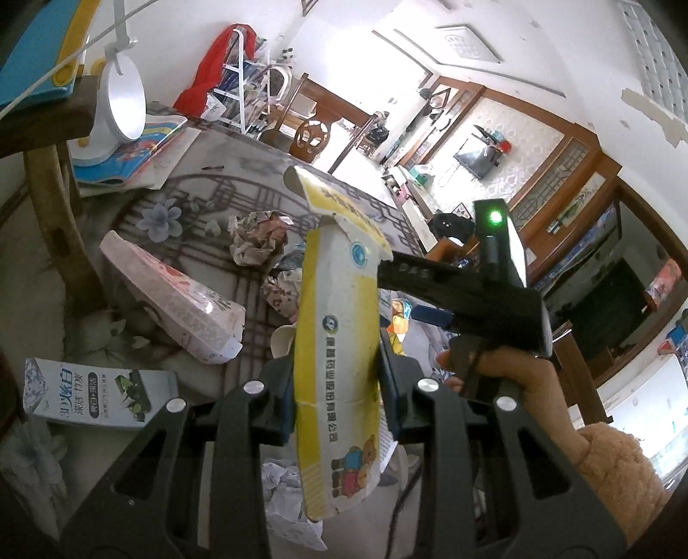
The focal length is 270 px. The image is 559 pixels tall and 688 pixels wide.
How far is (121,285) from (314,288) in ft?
0.855

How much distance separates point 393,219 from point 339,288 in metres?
0.742

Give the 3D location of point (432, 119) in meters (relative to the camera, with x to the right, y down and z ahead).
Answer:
(1.651, -2.750, 4.084)

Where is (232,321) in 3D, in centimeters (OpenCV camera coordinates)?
(-10.6, 5.0, 23.8)

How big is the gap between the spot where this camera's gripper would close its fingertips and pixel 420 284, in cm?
8.2

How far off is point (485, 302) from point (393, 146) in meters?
5.393

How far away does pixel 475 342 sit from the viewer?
6.64 inches

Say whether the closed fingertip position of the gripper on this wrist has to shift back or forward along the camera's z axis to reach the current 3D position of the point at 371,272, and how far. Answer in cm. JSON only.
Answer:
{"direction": "back", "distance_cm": 1.9}

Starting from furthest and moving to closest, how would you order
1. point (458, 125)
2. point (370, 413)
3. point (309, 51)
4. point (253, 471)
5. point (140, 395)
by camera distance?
point (458, 125)
point (309, 51)
point (140, 395)
point (370, 413)
point (253, 471)

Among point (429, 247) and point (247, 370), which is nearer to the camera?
point (247, 370)

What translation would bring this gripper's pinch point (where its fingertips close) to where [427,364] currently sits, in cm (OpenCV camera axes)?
(14.8, 13.0, 29.3)

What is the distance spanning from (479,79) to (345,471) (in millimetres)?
4787

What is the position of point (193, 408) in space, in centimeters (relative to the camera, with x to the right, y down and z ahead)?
(-4.8, 4.4, 6.7)

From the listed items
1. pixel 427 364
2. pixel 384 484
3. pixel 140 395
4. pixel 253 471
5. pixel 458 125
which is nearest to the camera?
pixel 253 471

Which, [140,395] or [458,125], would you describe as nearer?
[140,395]

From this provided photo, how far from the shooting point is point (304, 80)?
100.2cm

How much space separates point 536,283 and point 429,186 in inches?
86.91

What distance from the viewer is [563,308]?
106.62 inches

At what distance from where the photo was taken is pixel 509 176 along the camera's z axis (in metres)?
2.521

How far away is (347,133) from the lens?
4.919 meters

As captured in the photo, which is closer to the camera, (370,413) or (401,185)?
(370,413)

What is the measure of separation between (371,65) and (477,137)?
259.4 cm

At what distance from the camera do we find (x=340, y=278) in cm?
10.0

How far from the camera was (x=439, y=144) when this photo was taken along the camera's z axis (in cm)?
378.5

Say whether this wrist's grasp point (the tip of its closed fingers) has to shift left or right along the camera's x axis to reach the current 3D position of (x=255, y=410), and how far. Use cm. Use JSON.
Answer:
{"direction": "left", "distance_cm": 2.6}

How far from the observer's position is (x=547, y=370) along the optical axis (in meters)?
0.122

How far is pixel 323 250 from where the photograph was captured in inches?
3.96
